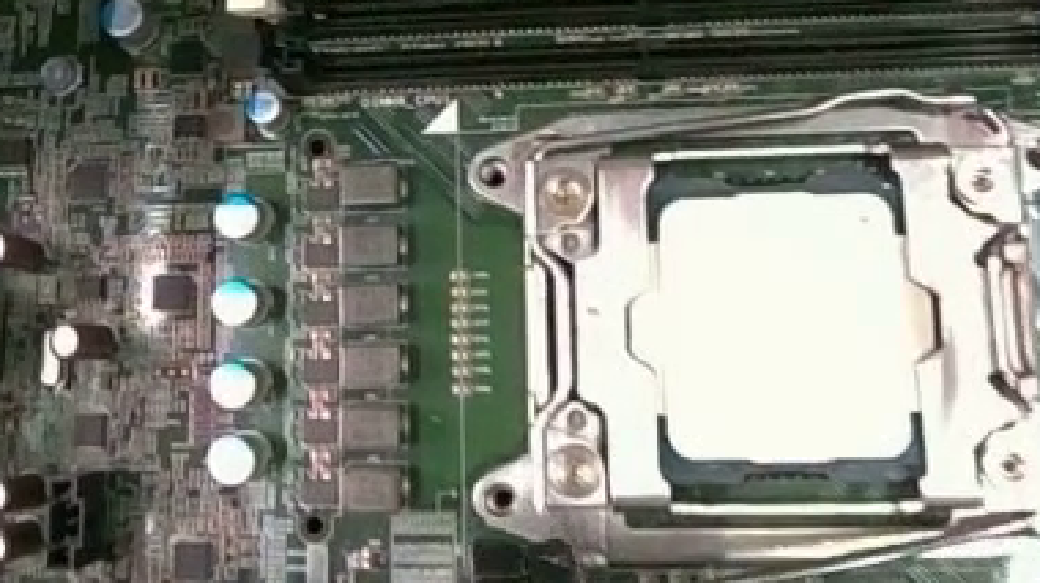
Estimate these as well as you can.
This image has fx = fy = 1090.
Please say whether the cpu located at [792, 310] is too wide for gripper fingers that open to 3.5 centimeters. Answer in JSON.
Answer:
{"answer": true}
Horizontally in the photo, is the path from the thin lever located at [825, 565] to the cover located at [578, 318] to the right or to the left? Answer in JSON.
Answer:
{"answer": "left"}
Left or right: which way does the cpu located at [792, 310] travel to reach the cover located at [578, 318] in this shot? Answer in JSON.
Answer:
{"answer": "left"}
